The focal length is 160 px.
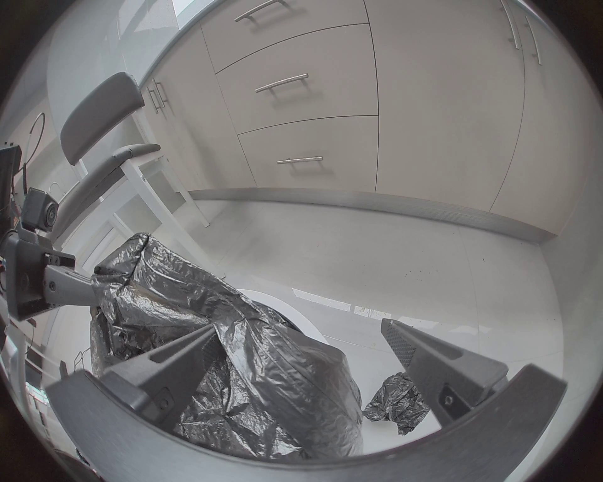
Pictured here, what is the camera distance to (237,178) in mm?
644

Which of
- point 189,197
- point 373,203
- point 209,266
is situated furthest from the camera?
point 189,197

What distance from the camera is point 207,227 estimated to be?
2.383ft

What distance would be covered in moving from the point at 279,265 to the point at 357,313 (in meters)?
0.258

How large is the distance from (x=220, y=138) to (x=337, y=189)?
474mm

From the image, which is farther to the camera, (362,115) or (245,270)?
(245,270)

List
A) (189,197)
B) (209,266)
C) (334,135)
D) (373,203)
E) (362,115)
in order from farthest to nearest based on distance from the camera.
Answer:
(189,197) > (373,203) > (209,266) > (334,135) > (362,115)

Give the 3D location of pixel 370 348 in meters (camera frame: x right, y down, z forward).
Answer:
(0.144, 0.225, 0.288)

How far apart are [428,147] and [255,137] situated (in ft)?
1.656

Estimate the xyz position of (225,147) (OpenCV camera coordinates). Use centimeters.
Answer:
(-29.6, -36.1, 54.0)

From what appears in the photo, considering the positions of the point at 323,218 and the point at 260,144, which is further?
the point at 323,218

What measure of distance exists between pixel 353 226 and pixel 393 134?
306 mm

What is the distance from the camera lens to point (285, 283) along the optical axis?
0.441 meters

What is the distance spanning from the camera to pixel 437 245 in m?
0.410

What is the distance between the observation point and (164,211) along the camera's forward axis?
0.303 m

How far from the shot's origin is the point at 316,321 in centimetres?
35.4

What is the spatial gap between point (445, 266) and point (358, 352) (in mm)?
335

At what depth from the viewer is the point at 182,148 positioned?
0.613 meters

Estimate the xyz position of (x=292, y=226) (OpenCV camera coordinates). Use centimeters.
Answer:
(-3.2, -5.3, 59.9)

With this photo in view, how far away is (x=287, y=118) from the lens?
1.280 feet

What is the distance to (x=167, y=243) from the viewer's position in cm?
71.6

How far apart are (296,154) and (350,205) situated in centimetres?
27.7
